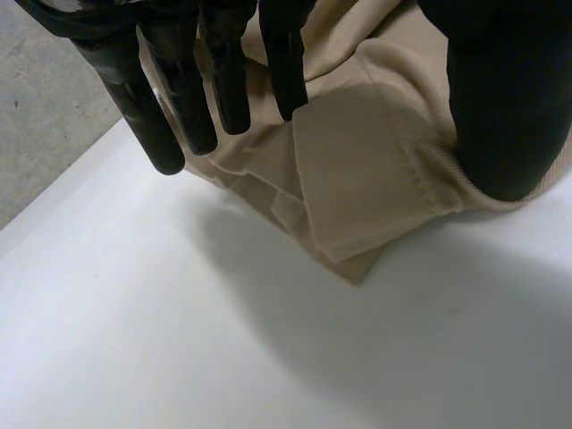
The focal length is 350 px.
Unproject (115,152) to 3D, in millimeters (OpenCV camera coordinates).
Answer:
(-232, -88, 473)

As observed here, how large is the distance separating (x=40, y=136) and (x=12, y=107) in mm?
46

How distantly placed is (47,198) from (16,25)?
0.737 feet

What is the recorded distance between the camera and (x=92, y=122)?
1.728 feet

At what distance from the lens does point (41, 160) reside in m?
0.51

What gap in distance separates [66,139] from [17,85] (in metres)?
0.09

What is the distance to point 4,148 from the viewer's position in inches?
18.82

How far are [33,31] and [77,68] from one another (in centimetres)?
6.0

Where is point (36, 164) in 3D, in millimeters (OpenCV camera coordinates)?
(-362, -76, 502)

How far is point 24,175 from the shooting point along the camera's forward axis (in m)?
0.50

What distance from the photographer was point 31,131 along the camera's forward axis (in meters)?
0.49

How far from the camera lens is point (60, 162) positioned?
517 mm

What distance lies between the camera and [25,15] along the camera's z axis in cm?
45.2

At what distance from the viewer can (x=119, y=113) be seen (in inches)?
21.30

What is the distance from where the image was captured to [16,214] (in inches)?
19.80

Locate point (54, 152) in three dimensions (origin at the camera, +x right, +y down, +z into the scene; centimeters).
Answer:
(-34.2, -9.6, 51.0)
